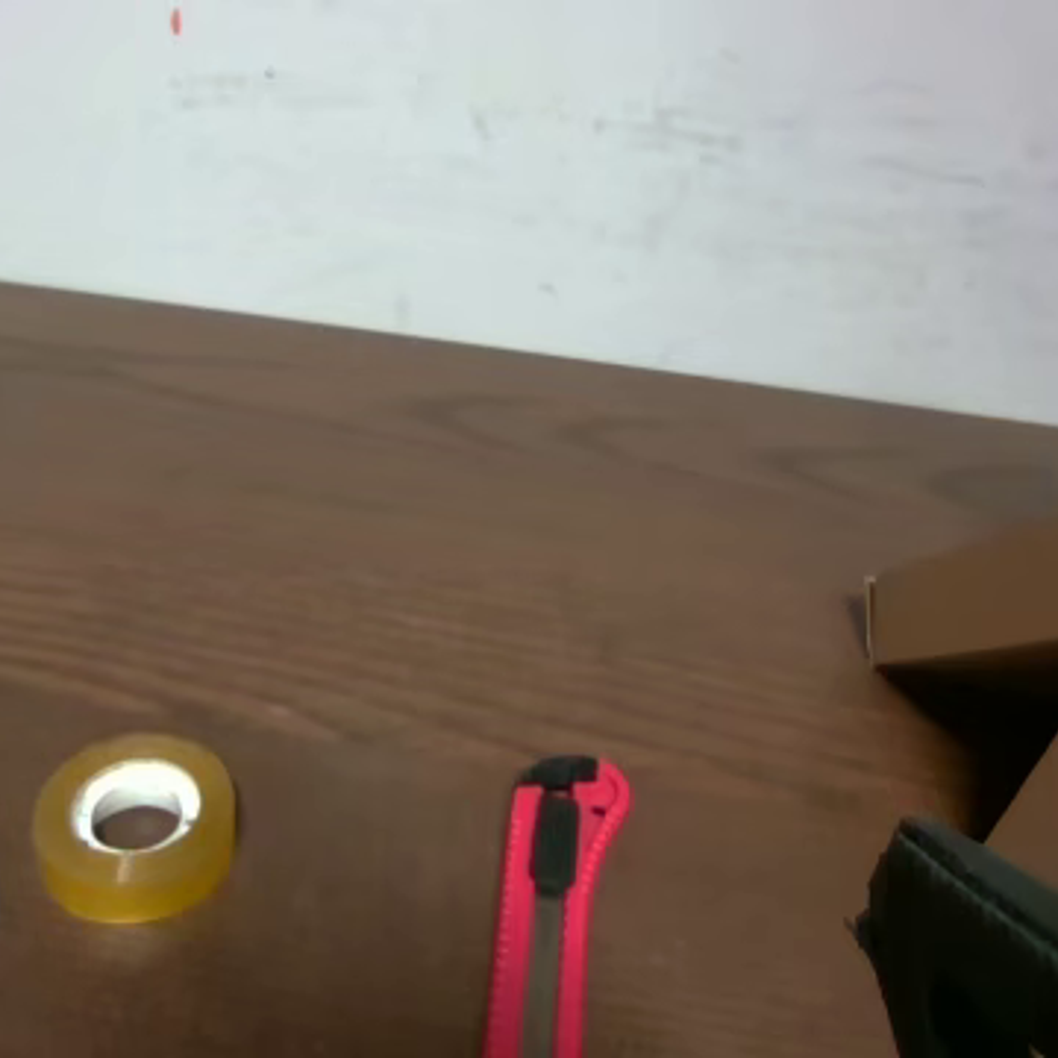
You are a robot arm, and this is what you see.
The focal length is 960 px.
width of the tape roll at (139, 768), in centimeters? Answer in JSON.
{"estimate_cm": 5.5}
